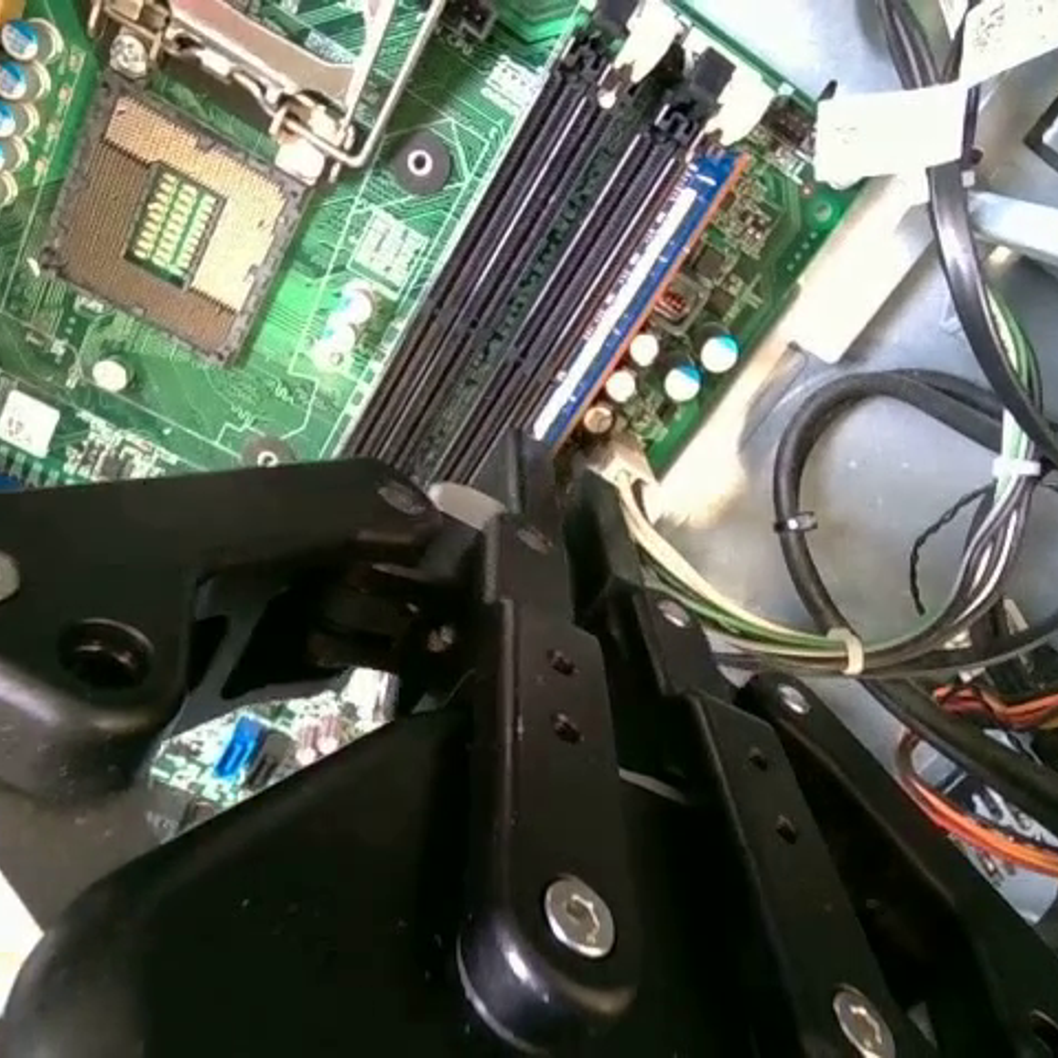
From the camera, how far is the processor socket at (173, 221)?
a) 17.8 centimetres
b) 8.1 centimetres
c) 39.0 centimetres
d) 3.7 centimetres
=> a)
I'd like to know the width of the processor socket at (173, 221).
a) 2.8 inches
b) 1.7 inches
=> b)
